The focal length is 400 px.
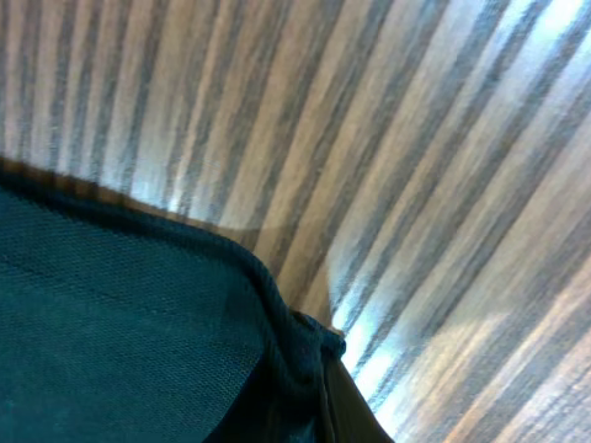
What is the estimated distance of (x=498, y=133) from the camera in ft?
0.238

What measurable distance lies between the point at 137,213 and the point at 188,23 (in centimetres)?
3.6

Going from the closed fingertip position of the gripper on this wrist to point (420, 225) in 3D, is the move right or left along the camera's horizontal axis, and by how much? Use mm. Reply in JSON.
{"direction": "right", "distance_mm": 25}

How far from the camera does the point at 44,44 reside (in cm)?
6.5

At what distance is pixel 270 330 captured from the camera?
0.087 meters

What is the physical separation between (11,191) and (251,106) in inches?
1.88

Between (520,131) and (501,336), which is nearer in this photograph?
(520,131)

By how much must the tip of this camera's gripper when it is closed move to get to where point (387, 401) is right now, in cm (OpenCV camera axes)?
(2.4, 1.2, 0.8)

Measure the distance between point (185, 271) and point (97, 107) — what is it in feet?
0.115

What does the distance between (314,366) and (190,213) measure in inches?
1.55

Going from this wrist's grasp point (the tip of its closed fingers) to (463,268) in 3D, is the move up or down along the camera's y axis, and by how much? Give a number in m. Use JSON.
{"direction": "up", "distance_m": 0.024}

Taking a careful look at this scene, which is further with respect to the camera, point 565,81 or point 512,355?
point 512,355

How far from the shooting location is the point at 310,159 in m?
0.074

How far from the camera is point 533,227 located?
0.081 meters

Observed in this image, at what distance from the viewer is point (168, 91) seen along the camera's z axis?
6.9 cm

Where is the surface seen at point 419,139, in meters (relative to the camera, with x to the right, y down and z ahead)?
(0.023, -0.015, 0.073)

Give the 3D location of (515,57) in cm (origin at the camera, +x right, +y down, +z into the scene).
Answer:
(3.7, -2.8, 6.7)

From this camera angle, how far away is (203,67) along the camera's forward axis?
0.067 metres

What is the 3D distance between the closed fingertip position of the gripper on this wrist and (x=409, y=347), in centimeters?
2.8

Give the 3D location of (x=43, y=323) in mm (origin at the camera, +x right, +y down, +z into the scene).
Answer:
(-55, 22, 87)

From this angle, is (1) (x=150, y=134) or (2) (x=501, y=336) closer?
(1) (x=150, y=134)

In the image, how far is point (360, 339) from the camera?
0.094m

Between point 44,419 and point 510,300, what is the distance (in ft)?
0.384

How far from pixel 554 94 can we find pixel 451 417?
0.083 metres

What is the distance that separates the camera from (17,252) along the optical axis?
0.080m
